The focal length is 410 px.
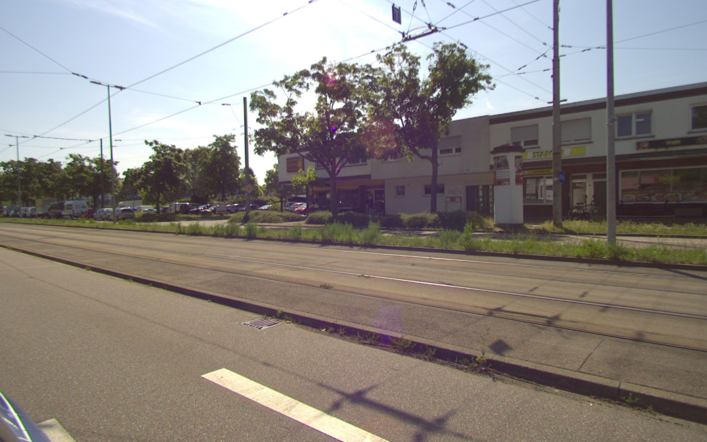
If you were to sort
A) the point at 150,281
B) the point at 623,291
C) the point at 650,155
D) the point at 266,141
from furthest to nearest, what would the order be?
1. the point at 266,141
2. the point at 650,155
3. the point at 150,281
4. the point at 623,291

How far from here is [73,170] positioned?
6008 centimetres

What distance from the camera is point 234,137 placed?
48.0 meters

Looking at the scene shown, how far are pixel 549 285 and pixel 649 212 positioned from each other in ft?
73.4

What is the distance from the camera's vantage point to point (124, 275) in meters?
9.13

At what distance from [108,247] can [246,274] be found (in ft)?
32.7

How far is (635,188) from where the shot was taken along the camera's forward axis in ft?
95.0

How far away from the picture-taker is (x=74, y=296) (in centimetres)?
727

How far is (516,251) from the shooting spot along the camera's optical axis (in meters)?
10.5

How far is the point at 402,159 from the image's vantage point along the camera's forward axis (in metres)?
32.4

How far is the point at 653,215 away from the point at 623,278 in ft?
53.0

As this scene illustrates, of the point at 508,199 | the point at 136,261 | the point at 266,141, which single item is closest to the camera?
the point at 136,261

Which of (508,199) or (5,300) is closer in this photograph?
(5,300)

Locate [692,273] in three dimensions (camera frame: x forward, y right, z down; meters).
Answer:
(7.95, 6.36, 0.95)

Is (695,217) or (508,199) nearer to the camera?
(508,199)

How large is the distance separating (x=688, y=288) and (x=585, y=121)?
20817mm

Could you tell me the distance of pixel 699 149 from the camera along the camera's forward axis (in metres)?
21.5

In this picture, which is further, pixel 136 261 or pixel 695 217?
pixel 695 217

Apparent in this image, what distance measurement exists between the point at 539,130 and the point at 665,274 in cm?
2014

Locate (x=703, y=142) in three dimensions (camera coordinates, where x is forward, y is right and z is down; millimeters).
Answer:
(21237, 17611, -3874)

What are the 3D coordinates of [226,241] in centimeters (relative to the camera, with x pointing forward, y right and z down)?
(1712, -539, 86)

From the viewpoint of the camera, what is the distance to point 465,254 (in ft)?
36.5

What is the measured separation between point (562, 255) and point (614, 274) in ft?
5.76
